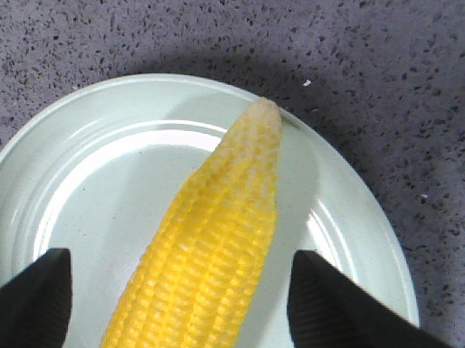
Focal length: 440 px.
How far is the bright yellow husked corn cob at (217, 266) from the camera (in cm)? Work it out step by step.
Actual size: about 4.1 cm
Endpoints: (152, 241), (257, 282)
Apparent size = sqrt((257 - 152)^2 + (282 - 241)^2) = 113 px
Depth = focal length * actual size / apparent size = 440 * 4.1 / 113 = 16.0 cm
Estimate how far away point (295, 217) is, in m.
0.18
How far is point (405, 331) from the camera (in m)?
0.08
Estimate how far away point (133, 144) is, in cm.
19.8
